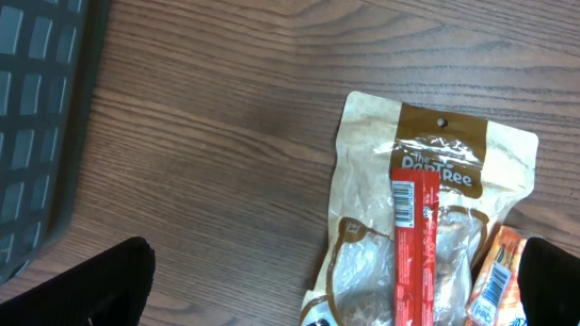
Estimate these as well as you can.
Question: Tell me if the fingertips are on the left or right side of the small barcode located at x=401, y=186 as seen in the image.
Answer: Left

Question: In the displayed image, does the snack bag located at x=397, y=134 lie down or up relative to the small barcode?
Answer: Up

Question: right or left: gripper position relative to the snack bag located at x=397, y=134 in the photo?
Answer: Left

Question: Is 30 centimeters forward too short, in the sense that the gripper's fingertips would stop short of the small barcode? Answer yes or no.
Answer: No

